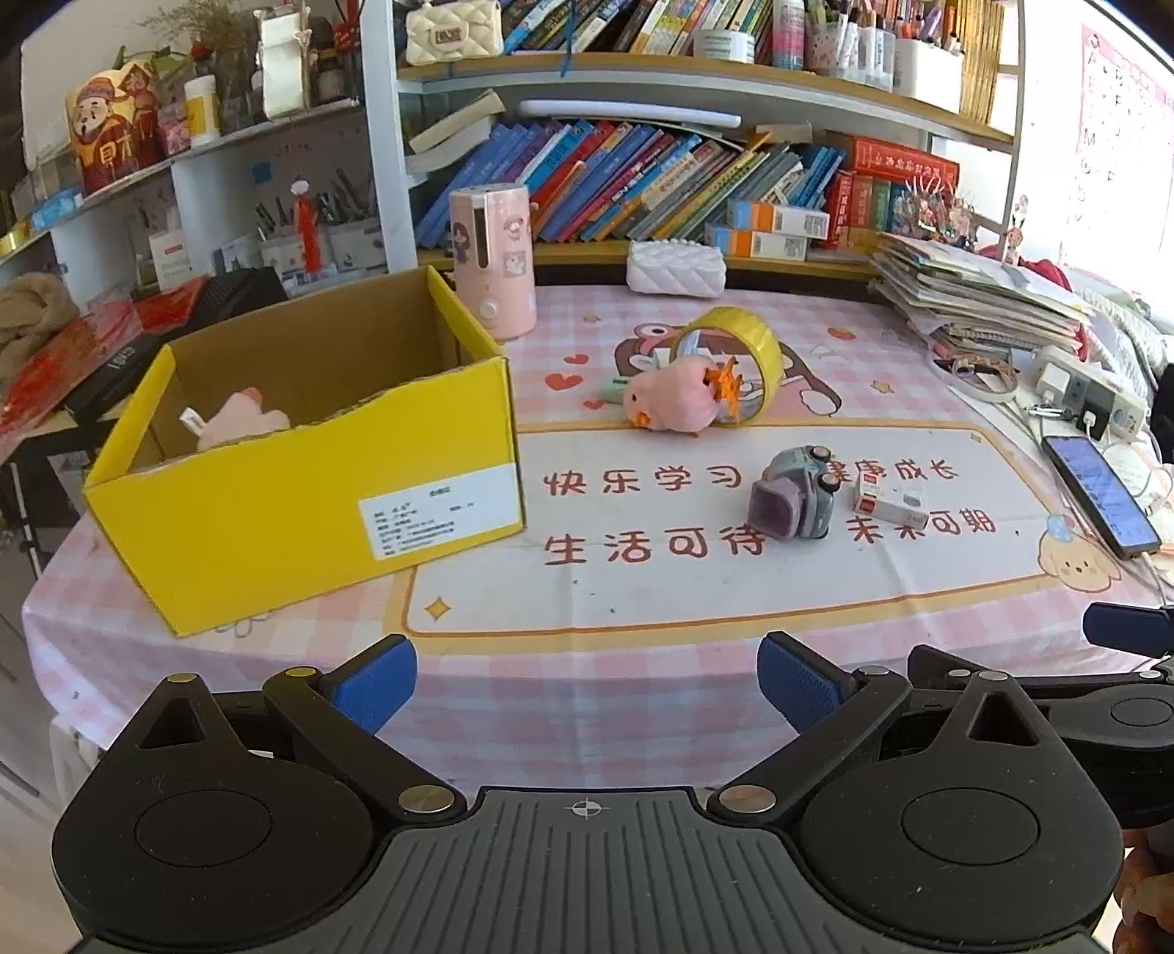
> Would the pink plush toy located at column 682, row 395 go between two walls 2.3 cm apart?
No.
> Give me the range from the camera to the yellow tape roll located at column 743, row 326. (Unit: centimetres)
37.6 cm.
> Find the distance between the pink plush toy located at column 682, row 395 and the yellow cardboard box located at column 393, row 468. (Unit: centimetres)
20.6 cm.
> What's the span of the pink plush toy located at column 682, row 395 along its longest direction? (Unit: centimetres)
8.3 cm.
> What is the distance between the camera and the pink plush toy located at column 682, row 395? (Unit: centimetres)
37.5 cm.
